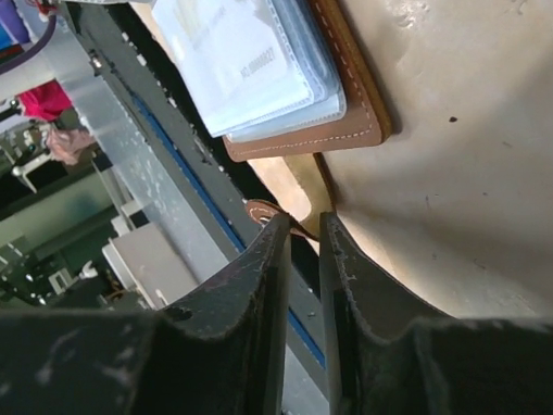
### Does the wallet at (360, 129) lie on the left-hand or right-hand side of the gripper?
right

